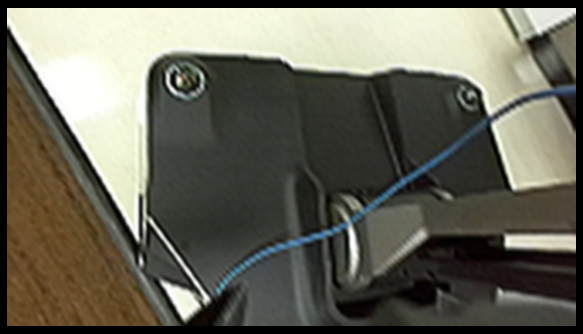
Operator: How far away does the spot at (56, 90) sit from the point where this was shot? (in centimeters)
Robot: Around 64.1 centimetres.
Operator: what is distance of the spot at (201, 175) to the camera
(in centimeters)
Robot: It's roughly 41.6 centimetres from the lens.
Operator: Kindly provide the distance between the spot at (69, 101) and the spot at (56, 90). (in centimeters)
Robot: Approximately 3.4 centimetres.
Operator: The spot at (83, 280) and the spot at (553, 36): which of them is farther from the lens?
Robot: I'd go with the spot at (553, 36).
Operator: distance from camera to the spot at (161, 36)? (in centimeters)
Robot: Somewhere near 73.6 centimetres.
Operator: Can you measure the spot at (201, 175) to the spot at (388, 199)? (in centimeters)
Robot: My estimate is 24.8 centimetres.
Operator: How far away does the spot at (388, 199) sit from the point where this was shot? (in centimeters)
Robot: Looks like 39.7 centimetres.
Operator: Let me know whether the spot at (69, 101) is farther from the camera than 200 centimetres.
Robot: no
